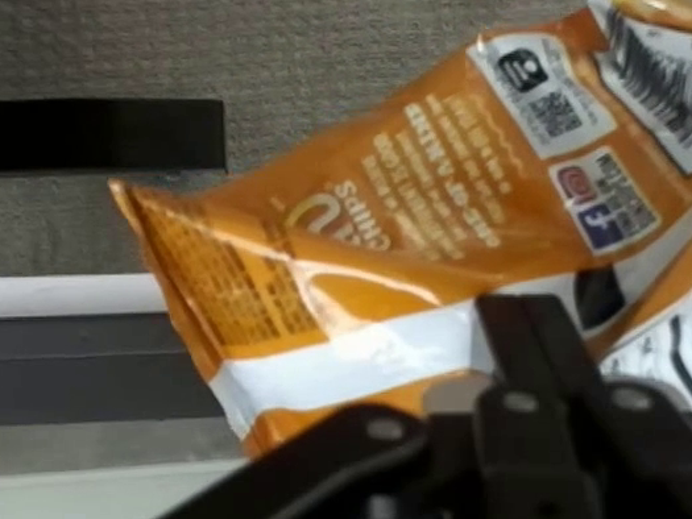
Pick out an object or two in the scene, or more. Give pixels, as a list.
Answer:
- orange packet [405, 198]

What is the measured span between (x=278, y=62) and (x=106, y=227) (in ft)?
0.883

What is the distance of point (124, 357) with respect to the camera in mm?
234

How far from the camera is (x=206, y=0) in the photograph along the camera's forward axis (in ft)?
3.626

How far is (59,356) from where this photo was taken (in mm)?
233

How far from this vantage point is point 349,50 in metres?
1.106

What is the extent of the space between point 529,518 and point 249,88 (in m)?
1.033

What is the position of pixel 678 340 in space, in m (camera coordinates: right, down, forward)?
(0.055, 0.014, 0.162)

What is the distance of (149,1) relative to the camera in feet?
3.617

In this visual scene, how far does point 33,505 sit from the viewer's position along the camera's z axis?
0.938 feet

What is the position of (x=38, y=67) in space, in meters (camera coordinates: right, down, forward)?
(-0.346, -0.216, 1.089)

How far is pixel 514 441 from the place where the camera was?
0.382 ft

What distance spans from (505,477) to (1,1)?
1.116 meters

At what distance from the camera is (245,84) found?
1.097 metres

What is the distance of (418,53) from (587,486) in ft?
3.421
